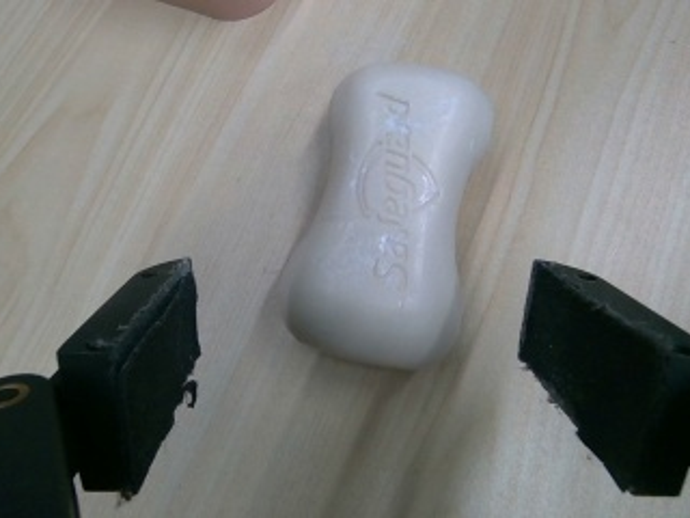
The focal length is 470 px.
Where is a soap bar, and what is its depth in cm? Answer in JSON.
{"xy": [371, 273], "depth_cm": 12.1}
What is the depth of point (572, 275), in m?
0.088
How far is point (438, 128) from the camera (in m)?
0.131
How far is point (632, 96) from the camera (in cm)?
16.0
